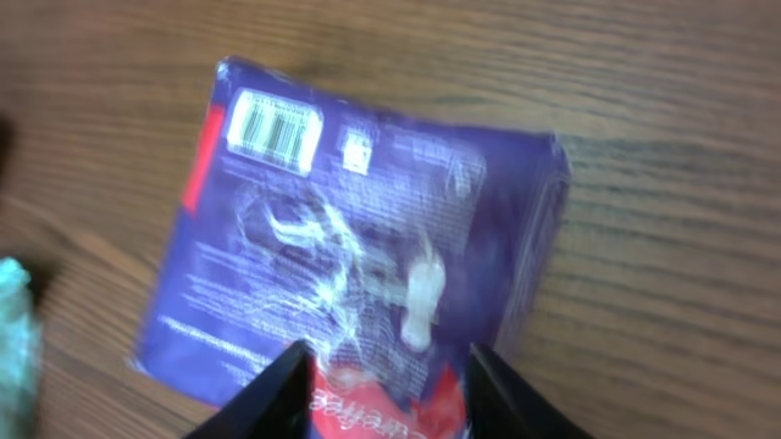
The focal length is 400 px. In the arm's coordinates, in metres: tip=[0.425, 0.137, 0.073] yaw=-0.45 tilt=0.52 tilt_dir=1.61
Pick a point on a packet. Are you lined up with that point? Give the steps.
Packet: at (367, 221)
Where the gripper would land: (435, 302)
Gap right in the image: about -0.028 m
Gap up in the image: about 0.034 m
Image right, in the arm's axes = (cos(yaw), sin(yaw)) = (cos(-0.45), sin(-0.45)) = (0.900, -0.435)
Image up, in the arm's axes = (-sin(yaw), cos(yaw)) = (0.435, 0.900)
Move = gap right * image right + gap up * image up = -0.028 * (0.900, -0.435) + 0.034 * (0.435, 0.900) = (-0.010, 0.043) m
Target = tip + move = (0.425, 0.137) + (-0.010, 0.043) = (0.415, 0.180) m
Distance to move = sqrt((-0.010)^2 + 0.043^2) = 0.044 m
Lined up (within 0.02 m)? 0.044 >= 0.02, so no
